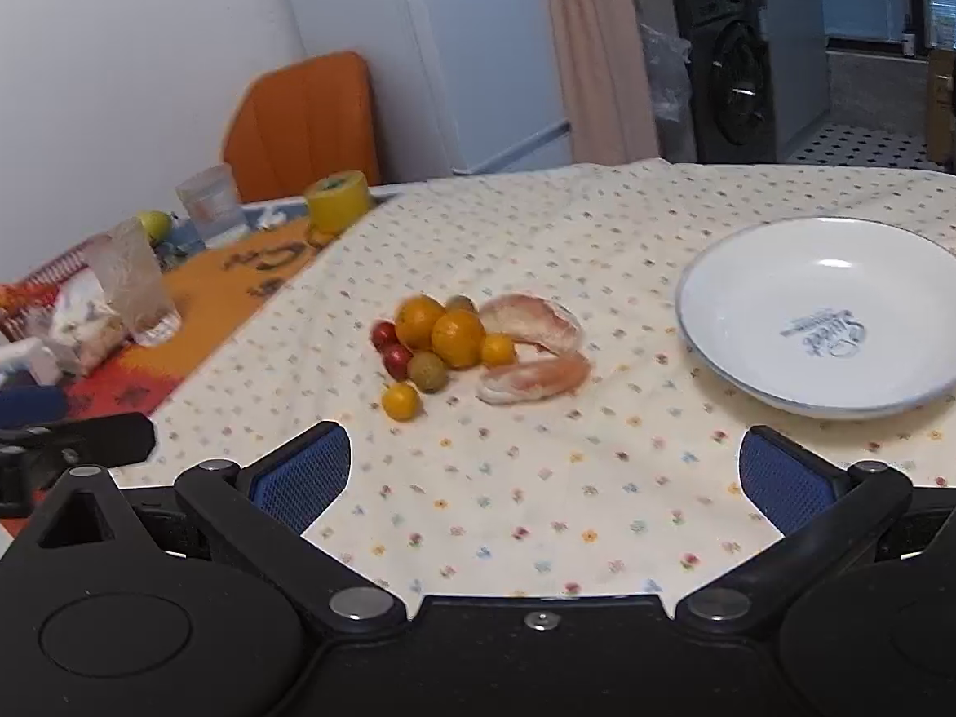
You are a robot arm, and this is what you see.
Prompt: Which side should I shove the white plate located at (821, 316) from, left or right, so it slides out of the frame across the more distant side edge?
Response: right

Prompt: Which side of the peeled pink pomelo segment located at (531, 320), left or right from the camera's view, can a gripper come in from sideways with no risk of bumping the yellow tape roll?
Response: right

Prompt: Cropping slivers off the image's lower edge, which object is lost sooner, the yellow tape roll or the orange located at (458, 334)?
Response: the orange

Prompt: Under the convention that brightness falls off with distance from the lens in a depth image, which object shows up more dimly, the yellow tape roll or the peeled pink pomelo segment?
Response: the yellow tape roll

Prompt: Which direction, left or right in the image, do you nudge the yellow tape roll to move it farther from the peeled pink pomelo segment?
Response: left

